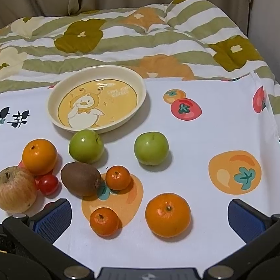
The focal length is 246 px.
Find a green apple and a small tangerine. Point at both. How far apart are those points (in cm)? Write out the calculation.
Green apple: at (86, 145), depth ≈ 36.4 cm
Small tangerine: at (118, 176), depth ≈ 34.5 cm
Offset in the image plane ≈ 6.7 cm
Depth offset = 36.4 − 34.5 = 1.9 cm
Distance = √(offset in the image plane² + depth offset²) = √(6.7² + 1.9²) = 7.0 cm
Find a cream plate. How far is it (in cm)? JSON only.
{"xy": [55, 97], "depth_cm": 47.9}
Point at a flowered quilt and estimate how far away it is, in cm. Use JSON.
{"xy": [85, 36], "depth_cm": 101.7}
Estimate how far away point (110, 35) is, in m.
0.959
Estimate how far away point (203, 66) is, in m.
0.834
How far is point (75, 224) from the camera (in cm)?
32.7
